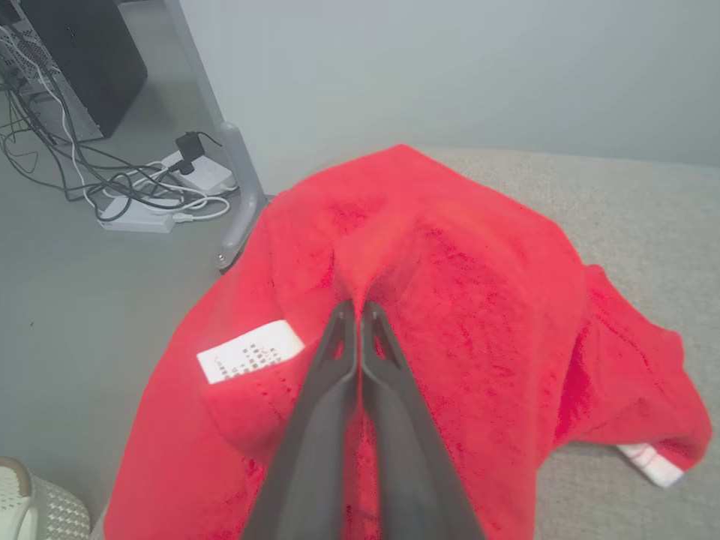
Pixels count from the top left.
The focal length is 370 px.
1. Estimate the real-world distance between point (256, 75) and point (76, 454). Use m. No need to be exact. Leave out the unit.
0.64
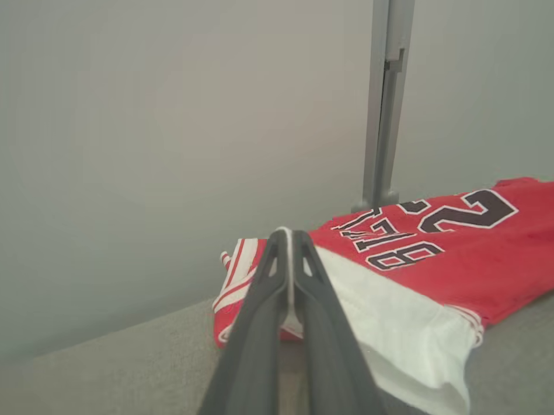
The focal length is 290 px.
2. Estimate the real-world distance between point (375, 74) and point (31, 39). Use m. No need to be exact. Leave out the unit.
0.42
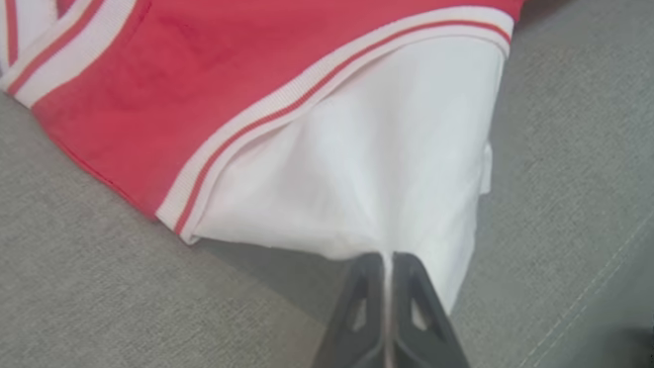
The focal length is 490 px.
3. Estimate the real-world distance between point (381, 32) and point (609, 27). Use m. No need to be exact. Leave out the unit.
0.20
